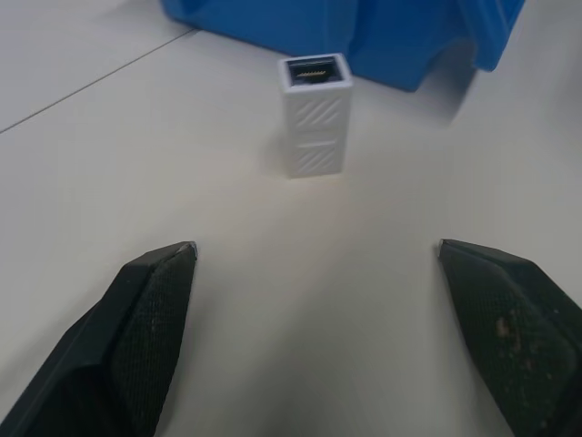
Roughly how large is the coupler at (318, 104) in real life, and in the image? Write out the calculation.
Real span: about 3.8 cm
Endpoints: (314, 57), (324, 174)
Span in pixels = sqrt((324 - 314)^2 + (174 - 57)^2) = 117 px
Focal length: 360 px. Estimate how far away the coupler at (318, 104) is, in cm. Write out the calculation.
Depth = focal length * real span / span in pixels = 360 * 3.8 / 117 = 11.7 cm
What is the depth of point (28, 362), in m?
0.089
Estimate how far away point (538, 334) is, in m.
0.061
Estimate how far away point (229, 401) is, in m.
0.082
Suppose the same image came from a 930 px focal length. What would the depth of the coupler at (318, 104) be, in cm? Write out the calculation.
Depth = focal length * real span / span in pixels = 930 * 3.8 / 117 = 30.2 cm
